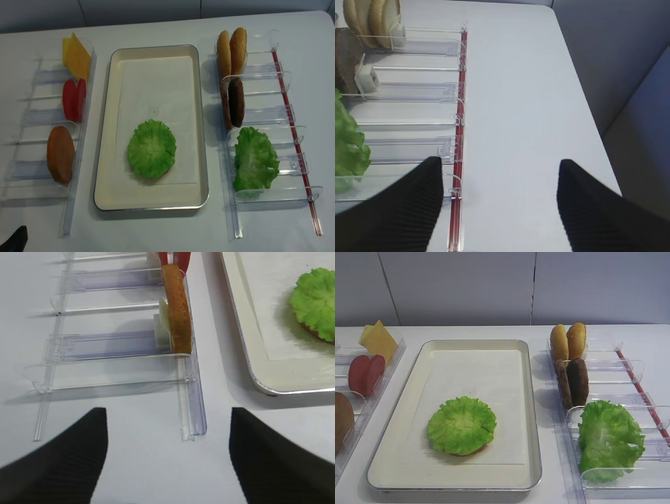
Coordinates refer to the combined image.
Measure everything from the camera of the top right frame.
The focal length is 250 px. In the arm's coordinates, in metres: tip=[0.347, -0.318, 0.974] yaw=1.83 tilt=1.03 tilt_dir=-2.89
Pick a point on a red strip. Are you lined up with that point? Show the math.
Red strip: at (459, 132)
Where the gripper would land if lowered vertically: (497, 248)
Gap right in the image ≈ -0.055 m
Gap up in the image ≈ 0.144 m
Image right, in the arm's axes = (cos(yaw), sin(yaw)) = (cos(1.83), sin(1.83)) = (-0.256, 0.967)
Image up, in the arm's axes = (-sin(yaw), cos(yaw)) = (-0.967, -0.256)
Move = gap right × image right + gap up × image up = -0.055 × (-0.256, 0.967) + 0.144 × (-0.967, -0.256) = (-0.125, -0.090) m
Goal = tip + move = (0.347, -0.318) + (-0.125, -0.090) = (0.222, -0.408) m
Distance to move = √((-0.125)² + (-0.090)²) = 0.154 m
Lined up (within 0.02 m)? 0.154 ≥ 0.02, so no
